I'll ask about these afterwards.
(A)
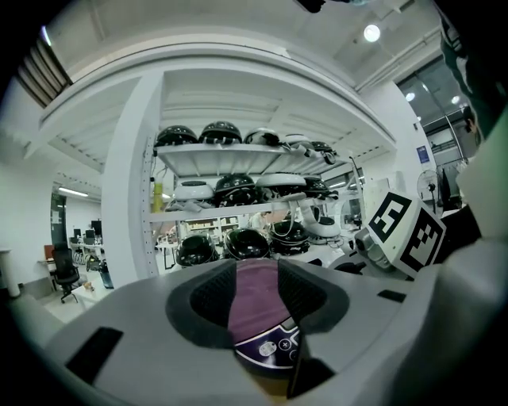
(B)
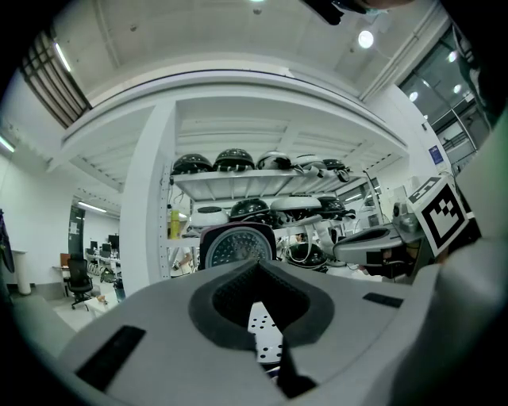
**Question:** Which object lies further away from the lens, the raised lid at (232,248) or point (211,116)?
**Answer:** point (211,116)

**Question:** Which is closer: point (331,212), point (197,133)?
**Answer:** point (331,212)

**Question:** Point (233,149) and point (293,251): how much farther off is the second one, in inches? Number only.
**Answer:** 5.0

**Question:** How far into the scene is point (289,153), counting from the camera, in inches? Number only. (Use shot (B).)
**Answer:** 88.4

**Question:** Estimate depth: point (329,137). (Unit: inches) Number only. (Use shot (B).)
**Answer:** 72.2

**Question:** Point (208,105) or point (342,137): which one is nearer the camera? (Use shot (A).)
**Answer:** point (208,105)

